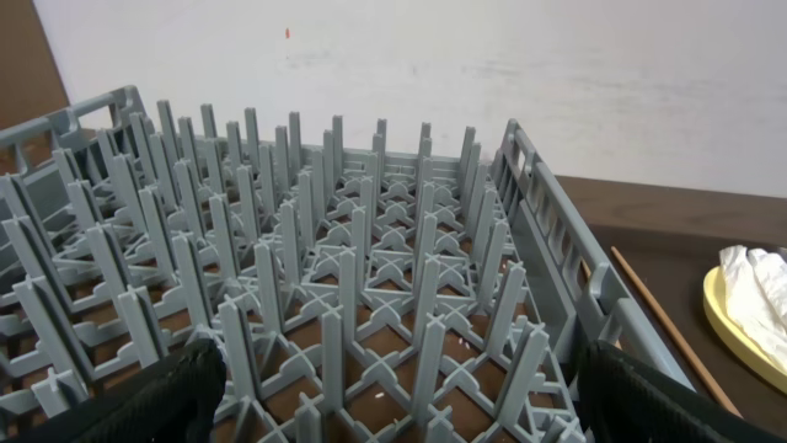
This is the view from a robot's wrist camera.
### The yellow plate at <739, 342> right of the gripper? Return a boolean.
True

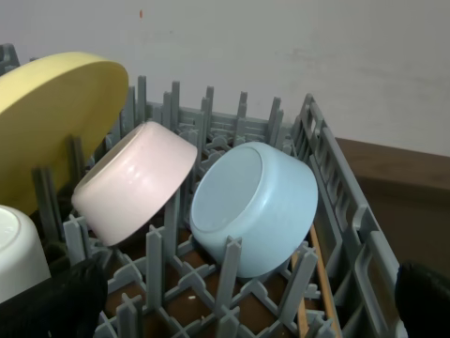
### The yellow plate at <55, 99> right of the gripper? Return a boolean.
False

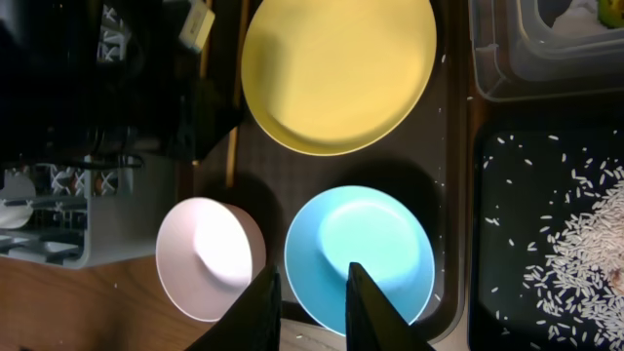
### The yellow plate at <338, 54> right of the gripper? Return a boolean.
True

